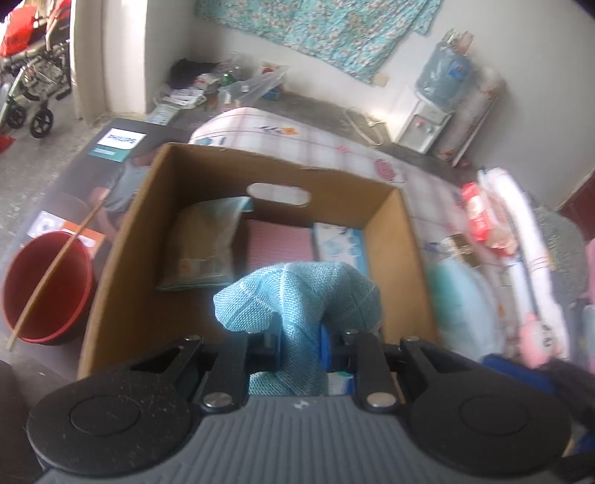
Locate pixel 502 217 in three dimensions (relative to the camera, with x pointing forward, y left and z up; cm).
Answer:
(51.5, -46.3, 8.6)

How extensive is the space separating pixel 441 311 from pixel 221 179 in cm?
30.5

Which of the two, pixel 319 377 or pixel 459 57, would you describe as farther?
pixel 459 57

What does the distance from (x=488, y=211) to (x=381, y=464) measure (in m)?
0.632

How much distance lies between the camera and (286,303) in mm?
123

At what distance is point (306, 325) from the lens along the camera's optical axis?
4.62 inches

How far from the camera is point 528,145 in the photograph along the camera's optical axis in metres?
1.582

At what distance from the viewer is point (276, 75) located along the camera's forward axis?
1.399 m

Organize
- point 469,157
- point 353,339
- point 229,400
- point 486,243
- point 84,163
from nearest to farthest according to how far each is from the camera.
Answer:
point 229,400 < point 353,339 < point 84,163 < point 486,243 < point 469,157

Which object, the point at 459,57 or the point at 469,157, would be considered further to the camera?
the point at 469,157

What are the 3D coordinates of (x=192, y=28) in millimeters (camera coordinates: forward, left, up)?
(1211, 688, 1425)

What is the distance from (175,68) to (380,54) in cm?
124.8

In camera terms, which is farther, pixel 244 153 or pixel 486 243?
pixel 486 243

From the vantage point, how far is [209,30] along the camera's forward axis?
1.243 meters

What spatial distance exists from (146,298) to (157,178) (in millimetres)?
127

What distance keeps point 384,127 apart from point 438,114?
40.6cm

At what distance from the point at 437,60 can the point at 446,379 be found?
1770mm

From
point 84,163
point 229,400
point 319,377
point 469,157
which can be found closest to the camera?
point 229,400

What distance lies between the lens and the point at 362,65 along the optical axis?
1.422 meters

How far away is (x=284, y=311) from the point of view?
0.122 metres

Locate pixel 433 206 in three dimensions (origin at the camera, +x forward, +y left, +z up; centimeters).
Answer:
(54.2, -28.3, 10.5)

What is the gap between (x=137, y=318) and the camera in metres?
0.236

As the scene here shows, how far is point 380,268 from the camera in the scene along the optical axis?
0.332 metres
